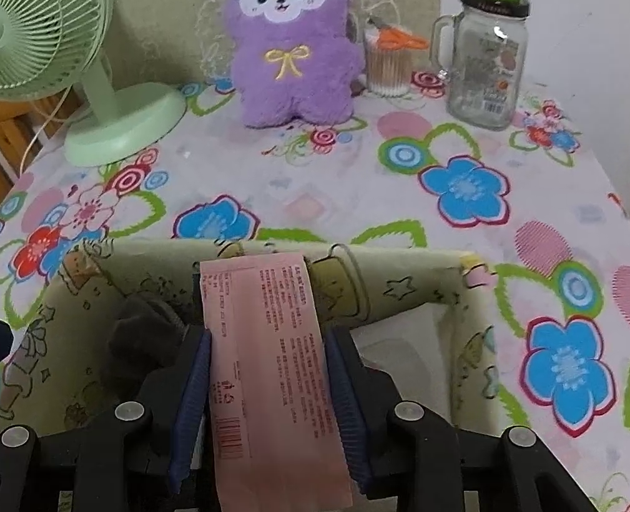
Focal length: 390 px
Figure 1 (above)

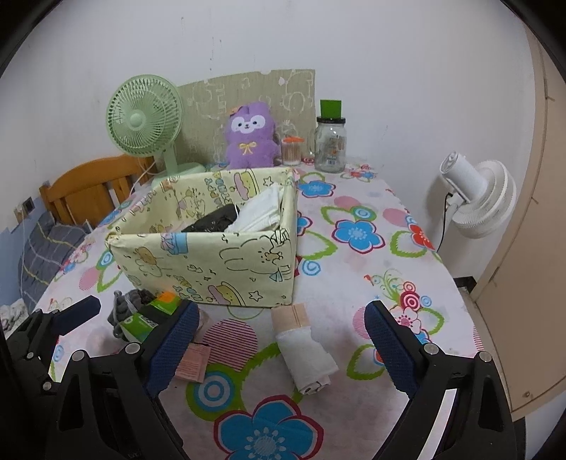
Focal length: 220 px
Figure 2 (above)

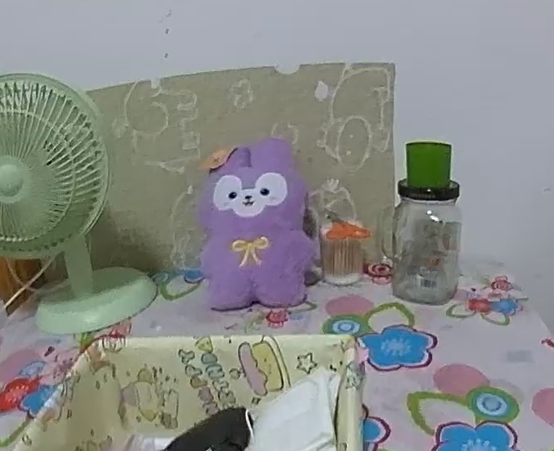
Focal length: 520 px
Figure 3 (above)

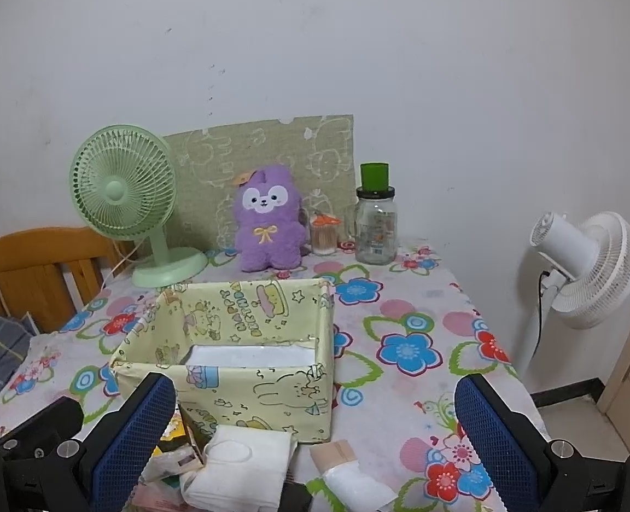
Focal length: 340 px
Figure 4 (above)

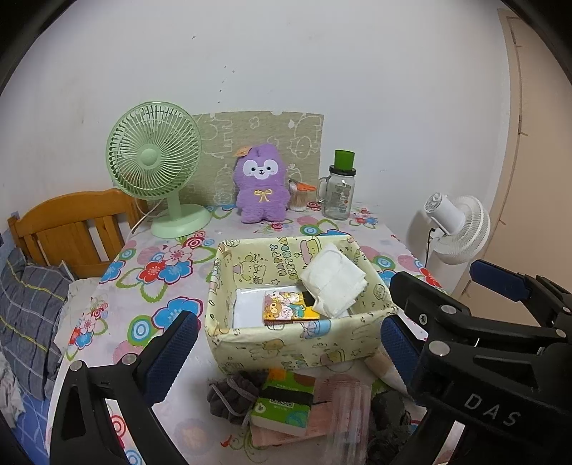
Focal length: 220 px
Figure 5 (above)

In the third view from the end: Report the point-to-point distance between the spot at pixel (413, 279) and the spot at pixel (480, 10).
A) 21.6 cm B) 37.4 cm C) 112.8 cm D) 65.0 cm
B
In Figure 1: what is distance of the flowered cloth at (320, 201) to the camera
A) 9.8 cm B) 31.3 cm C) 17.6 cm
B
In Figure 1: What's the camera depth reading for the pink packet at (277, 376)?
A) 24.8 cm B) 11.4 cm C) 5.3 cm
B
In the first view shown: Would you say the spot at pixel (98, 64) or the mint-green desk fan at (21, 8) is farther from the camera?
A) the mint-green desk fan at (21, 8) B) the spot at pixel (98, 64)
B
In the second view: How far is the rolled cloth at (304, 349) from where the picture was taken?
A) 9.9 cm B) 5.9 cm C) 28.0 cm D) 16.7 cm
D
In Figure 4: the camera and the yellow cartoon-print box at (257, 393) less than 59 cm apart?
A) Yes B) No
A
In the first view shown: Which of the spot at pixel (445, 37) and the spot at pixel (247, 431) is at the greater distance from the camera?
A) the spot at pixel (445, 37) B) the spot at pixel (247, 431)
A
